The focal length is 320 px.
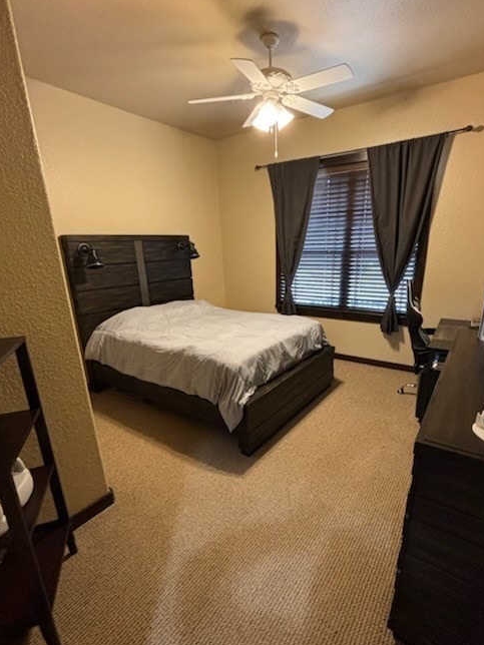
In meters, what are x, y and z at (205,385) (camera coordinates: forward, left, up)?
(2.19, 0.24, -0.44)

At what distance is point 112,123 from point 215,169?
1.42 m

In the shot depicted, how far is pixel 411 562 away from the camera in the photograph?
93 centimetres

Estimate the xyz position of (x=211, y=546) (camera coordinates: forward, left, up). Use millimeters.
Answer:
(1500, 143, -1093)

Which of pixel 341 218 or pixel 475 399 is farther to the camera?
pixel 341 218

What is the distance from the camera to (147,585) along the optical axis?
133 centimetres

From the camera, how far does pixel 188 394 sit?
2.33 metres

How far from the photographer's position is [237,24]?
7.04 feet

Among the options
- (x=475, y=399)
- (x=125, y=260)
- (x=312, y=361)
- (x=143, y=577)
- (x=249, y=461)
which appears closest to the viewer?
(x=475, y=399)

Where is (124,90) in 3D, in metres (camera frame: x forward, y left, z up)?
(3.01, 1.00, 1.98)

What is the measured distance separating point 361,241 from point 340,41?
173cm

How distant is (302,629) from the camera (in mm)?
1130

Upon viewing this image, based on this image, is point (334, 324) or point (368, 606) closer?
point (368, 606)

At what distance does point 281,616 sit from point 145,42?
331cm

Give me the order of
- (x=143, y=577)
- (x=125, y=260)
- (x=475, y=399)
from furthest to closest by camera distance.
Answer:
(x=125, y=260)
(x=143, y=577)
(x=475, y=399)

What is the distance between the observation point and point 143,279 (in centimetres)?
359

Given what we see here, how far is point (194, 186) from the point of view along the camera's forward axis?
4213 mm

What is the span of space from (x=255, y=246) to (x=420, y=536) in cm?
383

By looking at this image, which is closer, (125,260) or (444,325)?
(444,325)

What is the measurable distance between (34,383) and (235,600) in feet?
3.94

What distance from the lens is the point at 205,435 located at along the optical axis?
2426 mm

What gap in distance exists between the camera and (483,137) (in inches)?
109

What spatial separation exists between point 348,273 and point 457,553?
3180 mm
